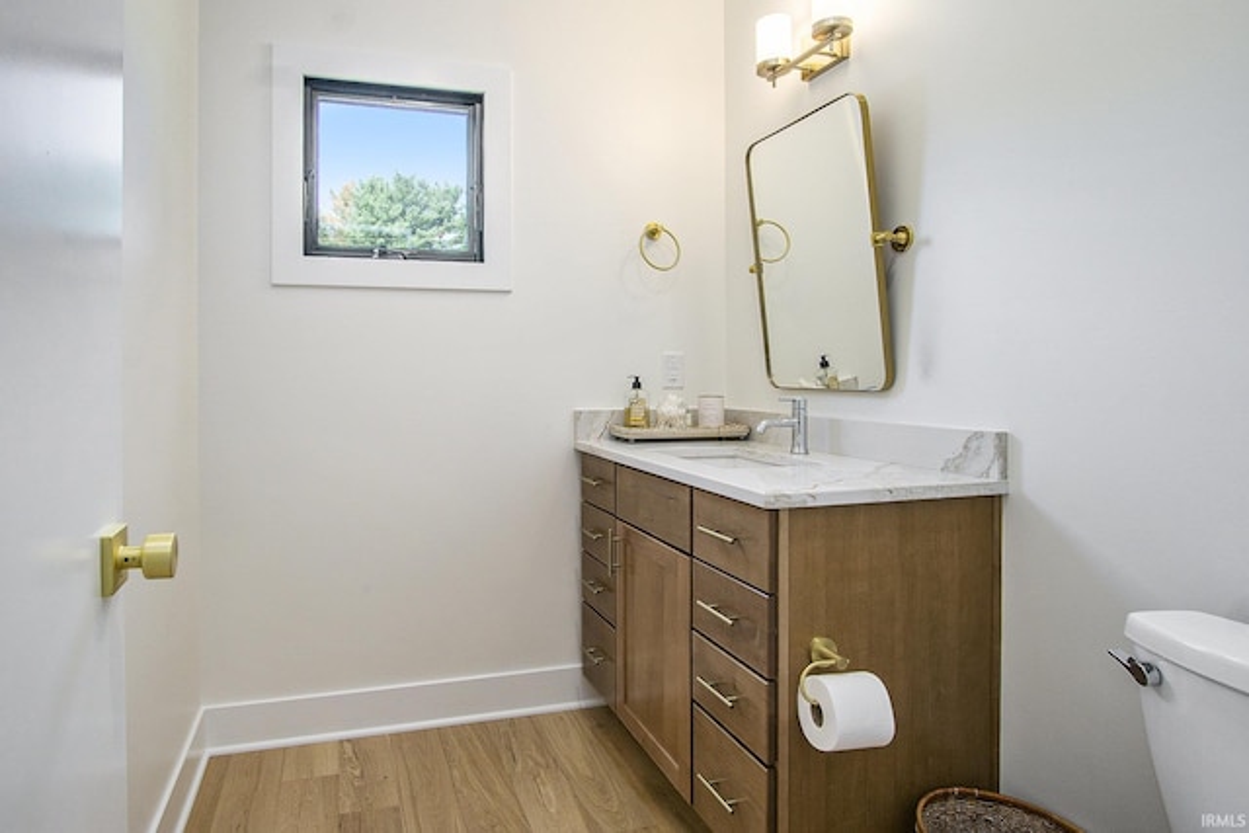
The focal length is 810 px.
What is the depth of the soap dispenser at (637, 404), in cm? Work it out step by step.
Edges: (637, 375), (636, 427)
Actual size ≈ 17.3 cm
Apparent size = √((637 - 636)² + (427 - 375)²) = 52 px
Depth = focal length · actual size / apparent size = 810 · 17.3 / 52 = 269.5 cm
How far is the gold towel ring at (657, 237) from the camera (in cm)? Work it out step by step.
Edges: (659, 222), (659, 272)
Actual size ≈ 17.1 cm
Apparent size = 272 - 222 = 50 px
Depth = focal length · actual size / apparent size = 810 · 17.1 / 50 = 277.0 cm
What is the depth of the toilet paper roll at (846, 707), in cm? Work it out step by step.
Edges: (797, 711), (894, 711)
Actual size ≈ 16.4 cm
Apparent size = 894 - 797 = 97 px
Depth = focal length · actual size / apparent size = 810 · 16.4 / 97 = 136.9 cm
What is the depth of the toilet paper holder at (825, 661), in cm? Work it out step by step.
Edges: (836, 644), (799, 695)
Actual size ≈ 11.5 cm
Apparent size = √((836 - 799)² + (695 - 644)²) = 63 px
Depth = focal length · actual size / apparent size = 810 · 11.5 / 63 = 147.9 cm
